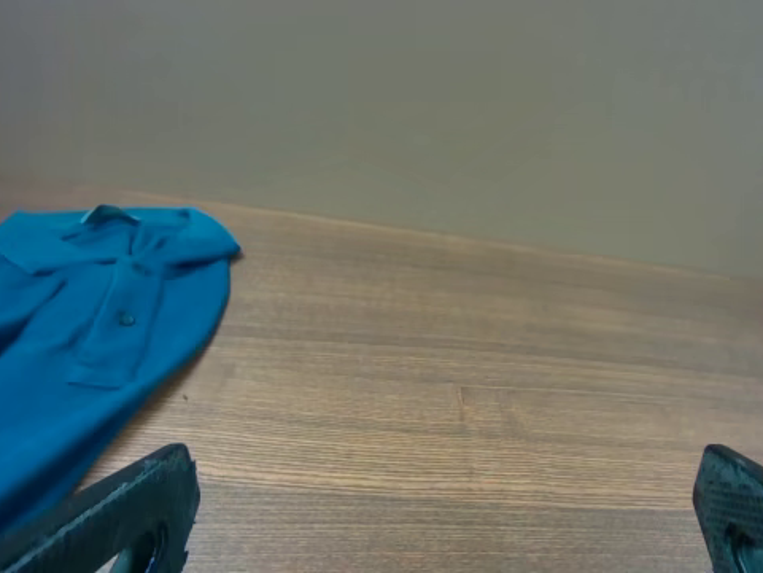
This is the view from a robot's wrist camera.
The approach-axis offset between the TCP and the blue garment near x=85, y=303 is 24cm.
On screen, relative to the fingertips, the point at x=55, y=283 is higher.
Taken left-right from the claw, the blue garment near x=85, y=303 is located 25cm to the left.
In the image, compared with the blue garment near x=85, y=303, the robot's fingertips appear lower.
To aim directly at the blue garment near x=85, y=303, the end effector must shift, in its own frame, down.
